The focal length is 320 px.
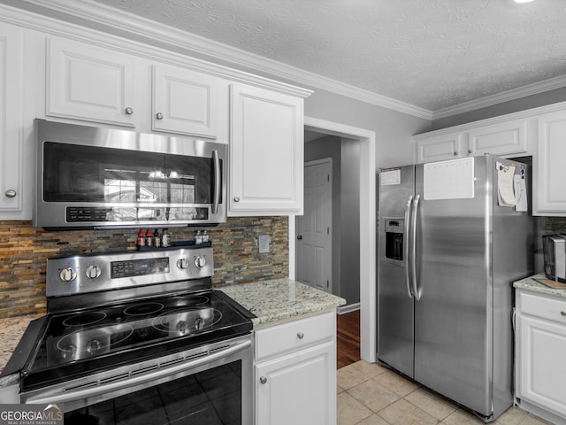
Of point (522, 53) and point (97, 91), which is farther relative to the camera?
point (522, 53)

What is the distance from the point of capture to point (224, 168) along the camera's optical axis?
5.36 ft

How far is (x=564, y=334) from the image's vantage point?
6.47 feet

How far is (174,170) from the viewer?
1.51 m

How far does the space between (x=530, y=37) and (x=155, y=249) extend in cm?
253

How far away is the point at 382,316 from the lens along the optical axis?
9.09ft

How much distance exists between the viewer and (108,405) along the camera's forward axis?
109 centimetres

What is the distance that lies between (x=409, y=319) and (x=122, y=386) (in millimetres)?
2125

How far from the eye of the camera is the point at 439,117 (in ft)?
11.0

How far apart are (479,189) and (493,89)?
1262 mm

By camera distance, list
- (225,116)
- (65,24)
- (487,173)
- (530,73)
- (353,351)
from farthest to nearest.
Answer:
(353,351) → (530,73) → (487,173) → (225,116) → (65,24)

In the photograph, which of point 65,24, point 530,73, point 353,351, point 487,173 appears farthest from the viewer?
point 353,351

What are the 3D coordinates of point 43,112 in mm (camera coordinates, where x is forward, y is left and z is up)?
(1271, 963, 401)

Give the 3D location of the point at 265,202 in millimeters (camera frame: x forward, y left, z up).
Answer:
(1798, 98, 58)

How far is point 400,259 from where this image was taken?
101 inches

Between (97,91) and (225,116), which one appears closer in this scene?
(97,91)

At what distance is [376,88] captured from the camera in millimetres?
2730

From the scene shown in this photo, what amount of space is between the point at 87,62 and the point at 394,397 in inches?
111

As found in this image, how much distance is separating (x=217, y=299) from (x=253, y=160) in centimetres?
78

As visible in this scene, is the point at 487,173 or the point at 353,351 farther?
the point at 353,351

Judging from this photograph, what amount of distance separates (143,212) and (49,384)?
708mm

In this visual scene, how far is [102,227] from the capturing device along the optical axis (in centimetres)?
137

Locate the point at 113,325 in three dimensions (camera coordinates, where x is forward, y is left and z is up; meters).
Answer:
(1.36, 0.73, -0.48)
